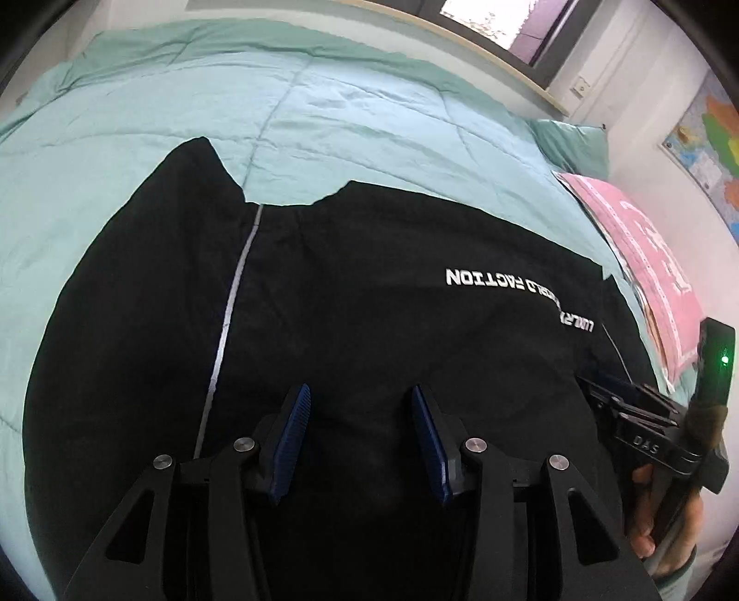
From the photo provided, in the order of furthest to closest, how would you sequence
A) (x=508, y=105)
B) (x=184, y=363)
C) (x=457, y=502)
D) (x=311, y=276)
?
(x=508, y=105), (x=311, y=276), (x=184, y=363), (x=457, y=502)

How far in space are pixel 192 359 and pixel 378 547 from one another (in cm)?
11.5

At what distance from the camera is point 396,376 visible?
12.9cm

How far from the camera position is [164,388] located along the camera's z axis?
0.101m

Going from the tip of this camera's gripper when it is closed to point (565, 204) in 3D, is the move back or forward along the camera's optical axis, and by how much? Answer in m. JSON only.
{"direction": "forward", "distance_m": 0.382}

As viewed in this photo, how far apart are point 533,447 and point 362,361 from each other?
4.07 inches

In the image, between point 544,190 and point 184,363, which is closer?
point 184,363

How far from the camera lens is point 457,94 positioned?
25.14 inches

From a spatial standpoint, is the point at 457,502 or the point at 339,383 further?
the point at 339,383

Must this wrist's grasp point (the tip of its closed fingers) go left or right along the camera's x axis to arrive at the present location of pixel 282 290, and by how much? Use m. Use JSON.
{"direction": "left", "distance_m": 0.043}

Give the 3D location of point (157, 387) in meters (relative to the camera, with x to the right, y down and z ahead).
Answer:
(-0.092, 0.032, 0.099)

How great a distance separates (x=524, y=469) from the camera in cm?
6.6

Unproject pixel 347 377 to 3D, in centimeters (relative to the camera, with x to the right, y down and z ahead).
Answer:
(-0.8, 2.8, 12.5)

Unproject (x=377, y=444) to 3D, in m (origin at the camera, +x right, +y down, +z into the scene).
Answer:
(0.005, 0.055, 0.112)

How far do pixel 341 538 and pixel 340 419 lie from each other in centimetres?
5.2

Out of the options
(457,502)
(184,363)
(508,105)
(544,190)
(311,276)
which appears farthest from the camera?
(508,105)

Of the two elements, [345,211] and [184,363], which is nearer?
[184,363]

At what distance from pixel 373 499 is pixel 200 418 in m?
0.082

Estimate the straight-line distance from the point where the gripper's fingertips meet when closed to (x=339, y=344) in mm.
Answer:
24

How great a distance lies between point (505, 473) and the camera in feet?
0.198

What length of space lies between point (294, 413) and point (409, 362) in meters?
0.062

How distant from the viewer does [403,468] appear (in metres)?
0.107

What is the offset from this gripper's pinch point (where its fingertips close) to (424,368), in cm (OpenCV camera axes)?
(2.9, -0.9, 0.3)

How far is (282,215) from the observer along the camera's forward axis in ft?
0.540

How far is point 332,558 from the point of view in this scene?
80mm

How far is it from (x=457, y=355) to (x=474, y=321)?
2.2 centimetres

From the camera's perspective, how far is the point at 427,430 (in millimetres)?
87
